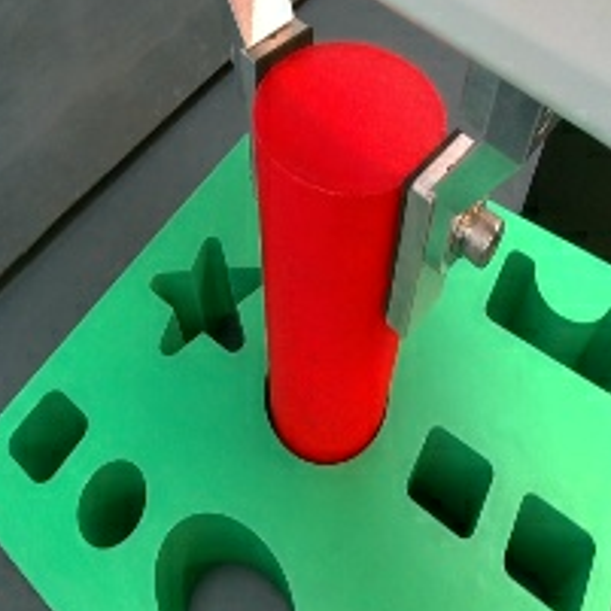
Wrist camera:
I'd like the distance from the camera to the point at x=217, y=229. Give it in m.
It's 0.23 m away.

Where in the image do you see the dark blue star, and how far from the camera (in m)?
The camera can't see the dark blue star from here.

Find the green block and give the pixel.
x=345, y=536

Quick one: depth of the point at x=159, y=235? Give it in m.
0.23 m from the camera.

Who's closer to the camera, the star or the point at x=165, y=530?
The point at x=165, y=530, it seems.

